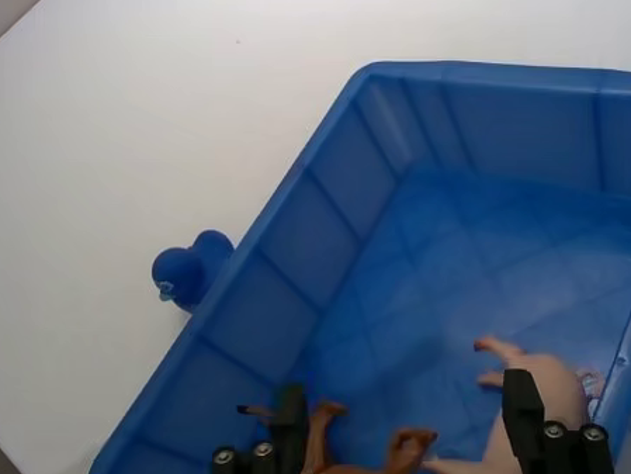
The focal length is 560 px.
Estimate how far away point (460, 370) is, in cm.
26.3
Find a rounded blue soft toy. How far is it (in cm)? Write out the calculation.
Location: (184, 273)
Edges: (164, 300), (211, 230)
Apparent size = √((211 − 164)² + (300 − 230)²) = 84 px
Physical size ≈ 5.1 cm
Distance = focal length × physical size ÷ apparent size = 560 × 5.1 ÷ 84 = 34.0 cm
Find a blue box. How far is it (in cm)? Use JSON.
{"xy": [465, 201], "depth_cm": 31.1}
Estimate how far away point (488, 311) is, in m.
0.274
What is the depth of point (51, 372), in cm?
37.8
